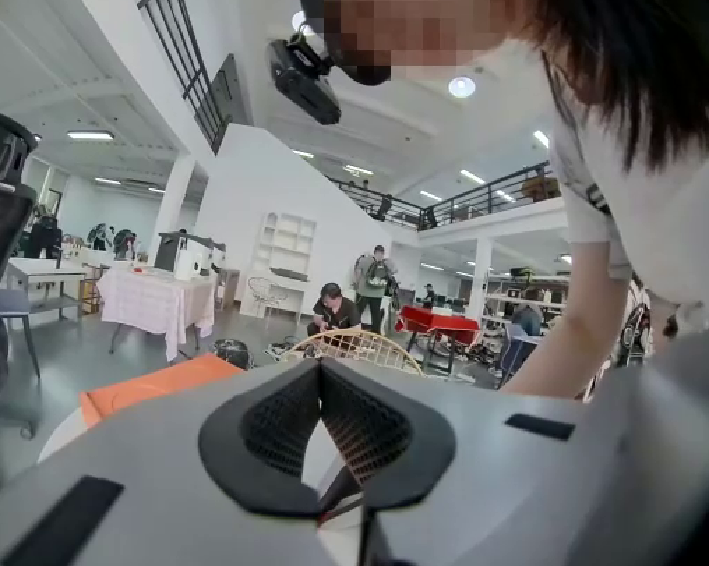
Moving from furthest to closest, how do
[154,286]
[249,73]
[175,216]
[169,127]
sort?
1. [249,73]
2. [175,216]
3. [169,127]
4. [154,286]

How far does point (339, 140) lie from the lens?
19.755 feet

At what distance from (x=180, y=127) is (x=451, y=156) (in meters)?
6.490

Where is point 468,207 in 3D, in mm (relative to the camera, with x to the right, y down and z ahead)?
(2937, -1854, 4943)

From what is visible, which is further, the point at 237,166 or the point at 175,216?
the point at 237,166

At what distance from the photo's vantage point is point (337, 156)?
6.681m

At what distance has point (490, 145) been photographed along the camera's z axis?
14.421 feet

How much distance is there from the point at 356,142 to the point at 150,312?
283.60 inches

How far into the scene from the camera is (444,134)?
207.02 inches

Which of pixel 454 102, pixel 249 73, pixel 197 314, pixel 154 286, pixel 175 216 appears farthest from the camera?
pixel 454 102

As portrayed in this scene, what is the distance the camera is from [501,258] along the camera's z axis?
549.9 centimetres

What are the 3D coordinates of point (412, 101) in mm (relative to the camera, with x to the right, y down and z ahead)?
(1714, -4689, 4374)

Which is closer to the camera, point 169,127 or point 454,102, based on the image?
point 169,127

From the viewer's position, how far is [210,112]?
251.3 cm

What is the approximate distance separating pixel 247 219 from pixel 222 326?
2.066m

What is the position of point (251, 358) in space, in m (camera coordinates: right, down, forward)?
(-0.786, 0.620, 1.500)

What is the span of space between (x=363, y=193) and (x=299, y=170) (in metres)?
2.973

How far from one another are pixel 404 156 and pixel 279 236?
18.313 feet

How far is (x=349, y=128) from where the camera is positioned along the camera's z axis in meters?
5.469

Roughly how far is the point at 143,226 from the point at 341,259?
5121 mm

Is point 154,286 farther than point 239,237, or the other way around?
point 239,237

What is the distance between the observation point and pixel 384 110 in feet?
15.312

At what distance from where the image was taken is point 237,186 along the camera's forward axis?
324.1 centimetres
